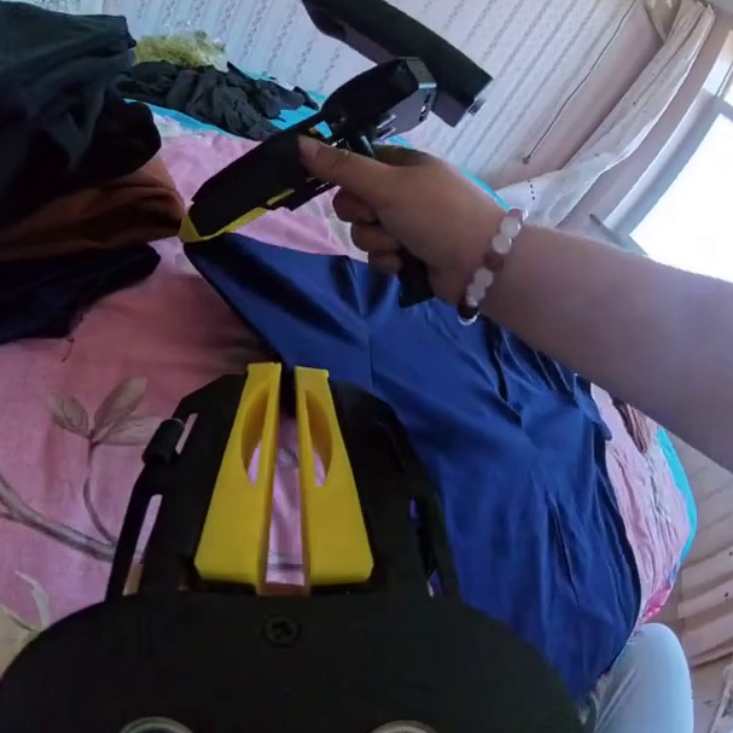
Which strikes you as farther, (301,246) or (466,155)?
(466,155)

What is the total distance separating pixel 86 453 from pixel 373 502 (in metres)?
0.17

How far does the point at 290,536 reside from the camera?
18.4 centimetres

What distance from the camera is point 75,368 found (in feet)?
0.53

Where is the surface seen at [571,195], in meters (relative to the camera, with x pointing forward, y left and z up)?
(1.864, -1.373, 1.067)

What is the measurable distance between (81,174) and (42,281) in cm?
8.3

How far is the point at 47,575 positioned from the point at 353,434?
16.3cm

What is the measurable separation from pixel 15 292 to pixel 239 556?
24.9 cm

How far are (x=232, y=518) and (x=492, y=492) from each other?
0.937ft

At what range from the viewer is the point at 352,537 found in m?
0.07

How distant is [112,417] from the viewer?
16.1cm

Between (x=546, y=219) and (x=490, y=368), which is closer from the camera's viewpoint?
(x=490, y=368)

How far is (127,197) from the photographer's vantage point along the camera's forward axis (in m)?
0.20

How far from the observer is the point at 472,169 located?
6.334 feet

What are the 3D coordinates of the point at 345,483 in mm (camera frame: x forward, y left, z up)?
(78, 4, -28)

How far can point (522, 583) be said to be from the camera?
0.26m

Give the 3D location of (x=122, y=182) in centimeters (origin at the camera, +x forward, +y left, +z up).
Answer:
(18.8, 17.6, 14.1)

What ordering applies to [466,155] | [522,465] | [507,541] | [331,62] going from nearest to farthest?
[507,541] < [522,465] < [331,62] < [466,155]

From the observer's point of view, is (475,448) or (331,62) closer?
(475,448)

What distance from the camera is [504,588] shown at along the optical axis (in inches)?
9.70

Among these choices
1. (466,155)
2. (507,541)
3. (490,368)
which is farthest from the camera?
(466,155)

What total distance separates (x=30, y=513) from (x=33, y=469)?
2.5 cm

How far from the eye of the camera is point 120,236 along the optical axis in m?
0.21
